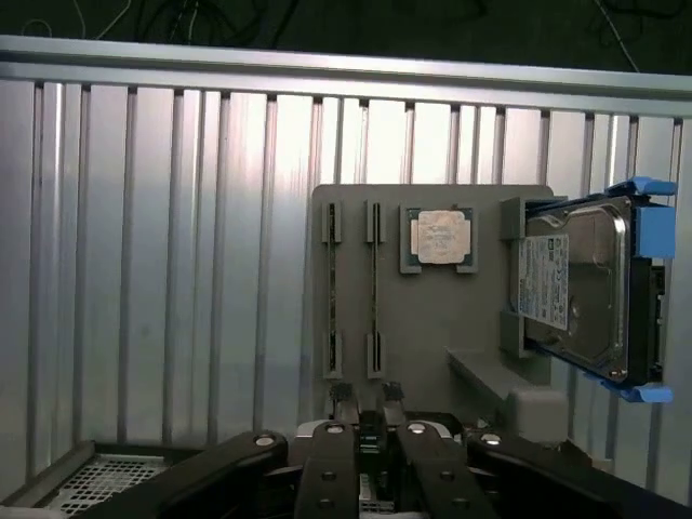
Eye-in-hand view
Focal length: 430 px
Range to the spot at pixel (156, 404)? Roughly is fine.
approximately 365 mm

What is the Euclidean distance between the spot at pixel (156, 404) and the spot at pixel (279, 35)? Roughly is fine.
approximately 1098 mm

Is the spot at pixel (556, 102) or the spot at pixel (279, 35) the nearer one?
the spot at pixel (556, 102)

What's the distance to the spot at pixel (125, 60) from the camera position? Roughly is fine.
approximately 362 mm

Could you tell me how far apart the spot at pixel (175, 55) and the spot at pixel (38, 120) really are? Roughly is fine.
approximately 134 mm

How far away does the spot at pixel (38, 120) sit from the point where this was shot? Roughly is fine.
approximately 367 mm

